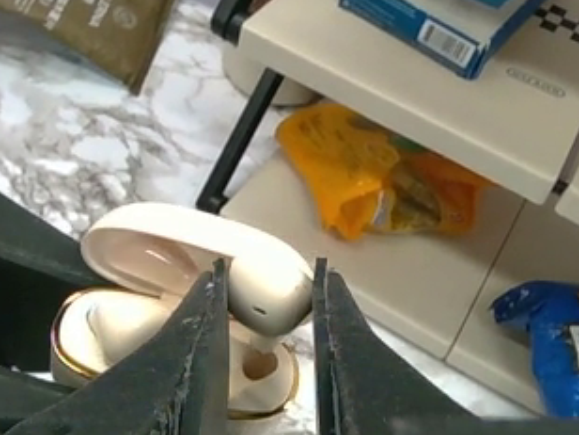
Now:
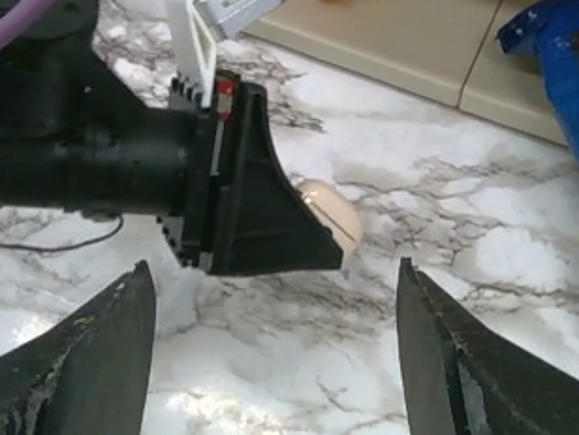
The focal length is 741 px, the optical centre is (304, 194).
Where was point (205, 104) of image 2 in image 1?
hidden
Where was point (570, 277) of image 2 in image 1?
out of view
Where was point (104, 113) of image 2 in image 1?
moved
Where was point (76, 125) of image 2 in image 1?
moved
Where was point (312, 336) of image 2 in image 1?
out of view
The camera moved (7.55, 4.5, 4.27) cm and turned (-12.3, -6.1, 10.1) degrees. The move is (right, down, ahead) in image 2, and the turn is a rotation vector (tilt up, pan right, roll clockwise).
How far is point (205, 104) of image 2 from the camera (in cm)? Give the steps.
Same point in image 1: hidden, so can't triangulate
Depth ≈ 35.2 cm
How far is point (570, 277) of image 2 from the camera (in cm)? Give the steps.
Same point in image 1: out of view, so can't triangulate
Depth ≈ 51.0 cm
